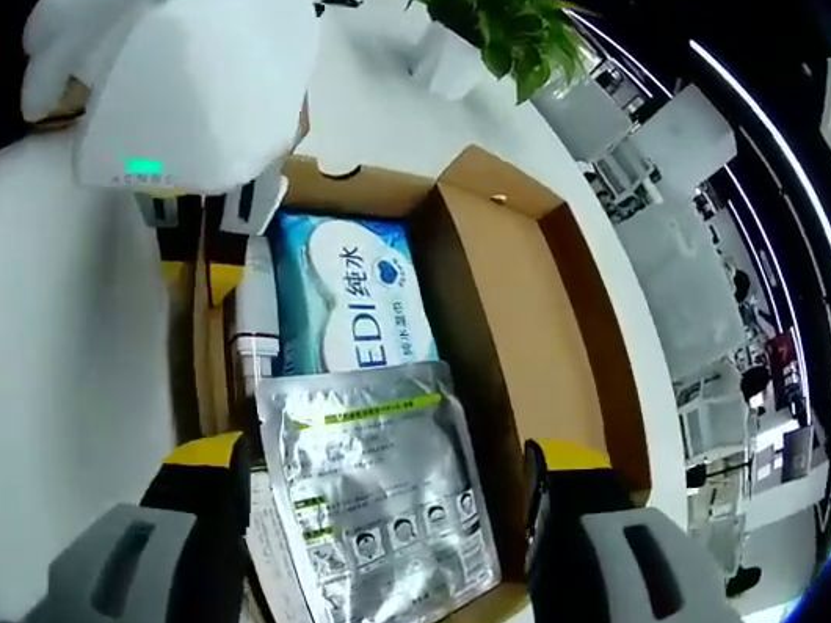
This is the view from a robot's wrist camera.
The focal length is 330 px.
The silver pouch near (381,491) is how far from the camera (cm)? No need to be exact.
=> ~14 cm
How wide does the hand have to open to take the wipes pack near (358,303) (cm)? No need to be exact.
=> ~9 cm
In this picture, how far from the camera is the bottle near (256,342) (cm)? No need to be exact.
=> ~18 cm
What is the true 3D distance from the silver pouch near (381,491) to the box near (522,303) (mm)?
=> ~159 mm
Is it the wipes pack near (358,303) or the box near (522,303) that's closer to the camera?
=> the wipes pack
